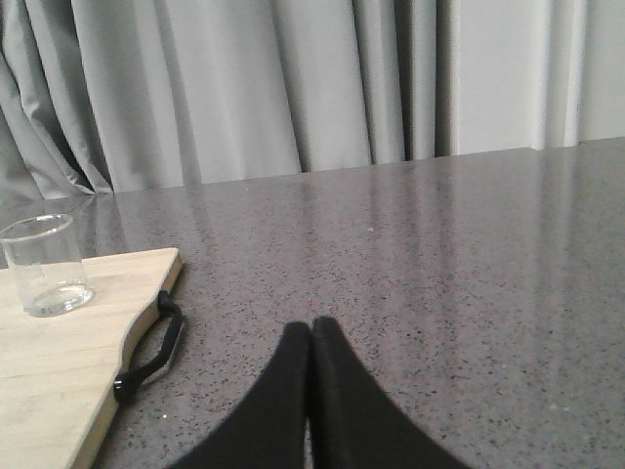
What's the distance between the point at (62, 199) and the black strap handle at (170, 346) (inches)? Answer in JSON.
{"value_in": 21.1}
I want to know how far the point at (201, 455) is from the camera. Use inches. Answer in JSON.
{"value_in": 2.5}
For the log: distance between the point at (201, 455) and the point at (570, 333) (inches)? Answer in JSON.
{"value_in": 10.9}
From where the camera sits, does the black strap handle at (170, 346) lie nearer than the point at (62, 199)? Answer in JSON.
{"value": true}
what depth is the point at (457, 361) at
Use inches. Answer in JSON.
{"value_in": 10.7}
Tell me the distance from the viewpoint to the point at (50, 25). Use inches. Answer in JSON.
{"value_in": 25.6}
